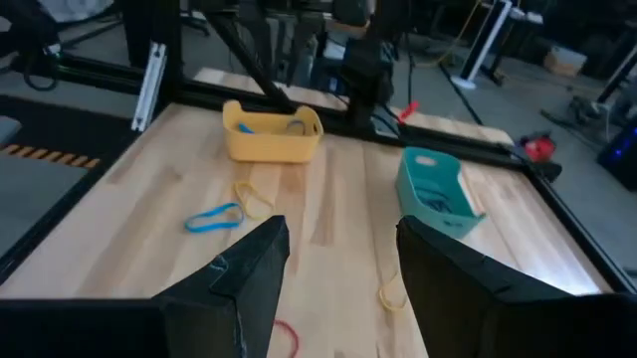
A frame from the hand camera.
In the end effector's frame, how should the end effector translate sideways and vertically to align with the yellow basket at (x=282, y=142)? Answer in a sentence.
The sideways and vertical offset from the gripper's axis to the yellow basket at (x=282, y=142) is 64 mm left and 68 mm down.

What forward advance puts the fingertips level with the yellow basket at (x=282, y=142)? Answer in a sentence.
Ignoring sideways offset, the yellow basket at (x=282, y=142) is ahead of the fingertips along the approach axis by 390 mm.

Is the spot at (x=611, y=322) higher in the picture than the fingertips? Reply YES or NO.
NO.

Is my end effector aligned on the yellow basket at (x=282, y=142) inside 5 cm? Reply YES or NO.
NO

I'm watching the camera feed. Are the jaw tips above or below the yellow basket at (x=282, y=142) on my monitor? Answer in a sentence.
The jaw tips appear below the yellow basket at (x=282, y=142) in the photo.

